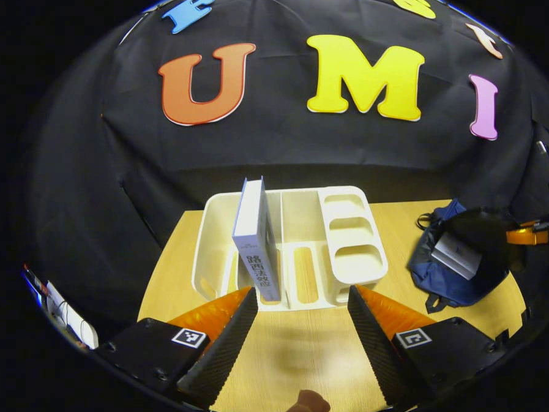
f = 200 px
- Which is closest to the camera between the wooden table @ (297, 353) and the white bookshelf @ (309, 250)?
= wooden table
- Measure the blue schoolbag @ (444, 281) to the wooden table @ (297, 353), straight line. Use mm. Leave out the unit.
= 366
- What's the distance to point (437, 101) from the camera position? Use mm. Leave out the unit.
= 342
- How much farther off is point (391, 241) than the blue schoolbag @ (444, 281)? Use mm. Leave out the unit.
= 169
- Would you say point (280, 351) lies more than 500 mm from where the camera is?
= No
